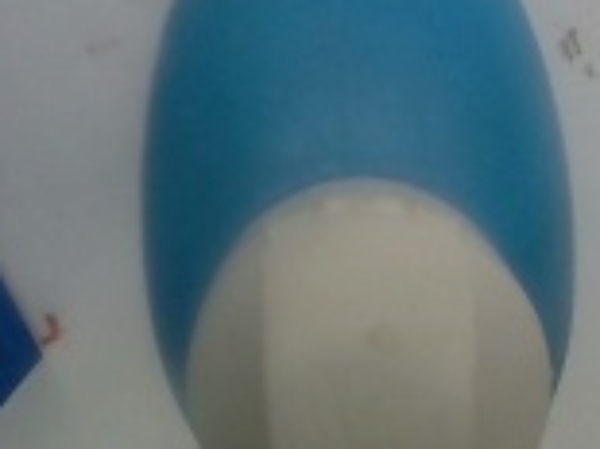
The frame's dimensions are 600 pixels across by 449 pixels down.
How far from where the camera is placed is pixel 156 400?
0.932 ft

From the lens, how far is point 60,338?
0.28m

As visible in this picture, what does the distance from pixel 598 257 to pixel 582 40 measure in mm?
68

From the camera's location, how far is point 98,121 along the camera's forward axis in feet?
0.85

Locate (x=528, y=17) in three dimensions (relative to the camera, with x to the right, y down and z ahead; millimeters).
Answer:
(68, -62, 247)

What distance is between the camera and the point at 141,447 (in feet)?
0.95

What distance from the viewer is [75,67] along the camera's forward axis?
10.00 inches

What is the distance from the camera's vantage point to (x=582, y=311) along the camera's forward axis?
272mm

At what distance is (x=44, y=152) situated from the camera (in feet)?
0.86

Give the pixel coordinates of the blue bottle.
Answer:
(354, 90)

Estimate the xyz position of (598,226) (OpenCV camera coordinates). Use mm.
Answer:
(93, 0, 264)

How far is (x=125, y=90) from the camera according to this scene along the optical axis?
0.26 m
